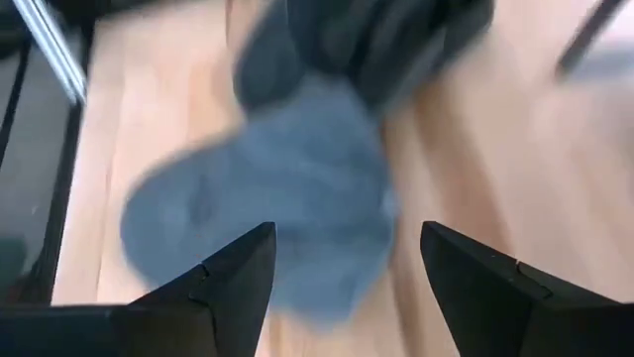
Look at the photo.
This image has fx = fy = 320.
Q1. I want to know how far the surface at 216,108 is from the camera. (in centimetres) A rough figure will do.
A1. It's roughly 33 cm from the lens.

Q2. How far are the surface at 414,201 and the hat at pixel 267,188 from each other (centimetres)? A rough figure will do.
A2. That's roughly 12 cm.

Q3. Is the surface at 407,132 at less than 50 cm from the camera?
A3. yes

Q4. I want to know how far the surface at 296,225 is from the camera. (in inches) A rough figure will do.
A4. Maybe 9 in.

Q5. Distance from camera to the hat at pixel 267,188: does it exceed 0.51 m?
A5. no

